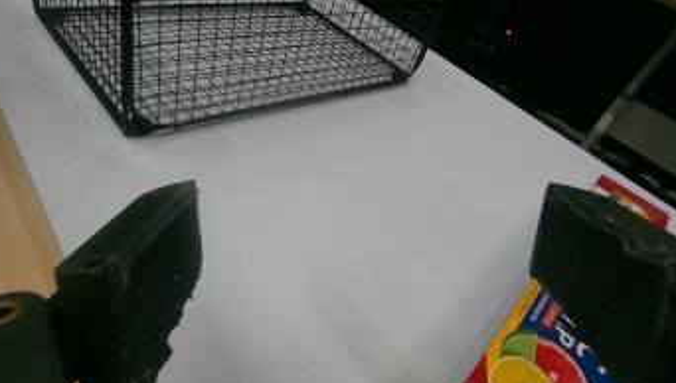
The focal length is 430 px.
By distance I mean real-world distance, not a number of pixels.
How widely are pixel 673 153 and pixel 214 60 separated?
5.711 ft

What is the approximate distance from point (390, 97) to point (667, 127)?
155.8 centimetres

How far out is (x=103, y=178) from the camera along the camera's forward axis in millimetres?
259

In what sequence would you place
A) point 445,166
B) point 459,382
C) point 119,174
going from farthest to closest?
point 445,166 > point 119,174 > point 459,382

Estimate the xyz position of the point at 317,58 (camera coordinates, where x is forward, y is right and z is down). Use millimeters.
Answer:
(467, -23, -146)

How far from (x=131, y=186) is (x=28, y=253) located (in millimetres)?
65

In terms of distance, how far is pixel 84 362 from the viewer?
0.205 feet

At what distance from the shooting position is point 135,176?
0.267 meters

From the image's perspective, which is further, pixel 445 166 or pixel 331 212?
pixel 445 166

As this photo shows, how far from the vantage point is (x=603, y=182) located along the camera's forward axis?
1.091ft

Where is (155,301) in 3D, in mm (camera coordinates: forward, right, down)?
(71, -30, 18)

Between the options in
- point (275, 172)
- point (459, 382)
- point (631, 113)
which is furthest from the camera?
point (631, 113)

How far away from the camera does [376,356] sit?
22.4 cm

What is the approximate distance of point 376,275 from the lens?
0.266 metres

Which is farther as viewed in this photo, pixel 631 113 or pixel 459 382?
pixel 631 113

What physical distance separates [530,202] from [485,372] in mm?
239

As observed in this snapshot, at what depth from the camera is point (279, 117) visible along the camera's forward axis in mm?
365

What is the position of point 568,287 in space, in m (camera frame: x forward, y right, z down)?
(0.083, 0.043, 0.018)

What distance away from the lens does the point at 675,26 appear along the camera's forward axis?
4.685ft

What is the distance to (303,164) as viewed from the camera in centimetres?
32.5

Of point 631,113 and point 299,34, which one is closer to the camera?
point 299,34

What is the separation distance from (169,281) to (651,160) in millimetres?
1954

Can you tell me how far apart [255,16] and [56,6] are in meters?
0.205
